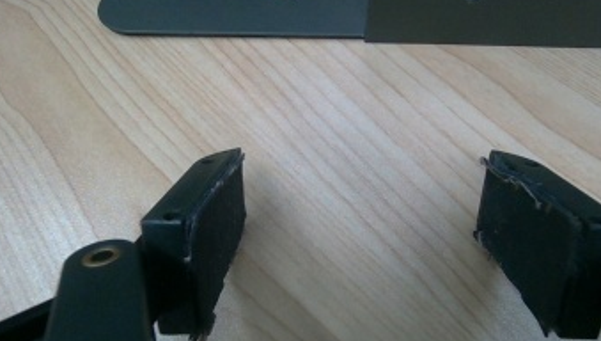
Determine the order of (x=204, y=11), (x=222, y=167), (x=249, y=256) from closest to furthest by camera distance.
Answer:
(x=222, y=167) < (x=249, y=256) < (x=204, y=11)

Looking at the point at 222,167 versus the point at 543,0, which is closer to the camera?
the point at 222,167

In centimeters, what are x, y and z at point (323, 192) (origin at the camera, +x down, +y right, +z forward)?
(0.6, 0.7, 11.0)

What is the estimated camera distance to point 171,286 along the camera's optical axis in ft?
0.216

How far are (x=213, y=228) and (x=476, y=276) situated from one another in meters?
0.068

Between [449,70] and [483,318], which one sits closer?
[483,318]

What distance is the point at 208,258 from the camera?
7.1 cm

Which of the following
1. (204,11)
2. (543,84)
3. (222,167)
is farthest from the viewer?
(204,11)

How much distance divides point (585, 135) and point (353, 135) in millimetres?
73

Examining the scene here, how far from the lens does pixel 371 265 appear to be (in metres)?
0.100

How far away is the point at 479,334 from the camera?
9.1cm

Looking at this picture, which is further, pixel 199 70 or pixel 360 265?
pixel 199 70

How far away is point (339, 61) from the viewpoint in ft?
0.438

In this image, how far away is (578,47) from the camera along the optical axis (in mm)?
130

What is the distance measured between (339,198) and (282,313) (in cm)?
3.4

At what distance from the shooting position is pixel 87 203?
0.372ft

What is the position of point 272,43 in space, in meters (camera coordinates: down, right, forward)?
(-0.046, -0.010, 0.139)

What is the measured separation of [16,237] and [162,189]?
40mm

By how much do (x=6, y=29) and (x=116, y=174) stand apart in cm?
8.5

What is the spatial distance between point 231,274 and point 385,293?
0.040 meters

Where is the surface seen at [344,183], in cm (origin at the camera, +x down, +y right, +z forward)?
(0.4, 1.3, 11.1)

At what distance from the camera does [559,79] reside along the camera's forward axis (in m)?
0.125

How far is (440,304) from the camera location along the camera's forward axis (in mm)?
94
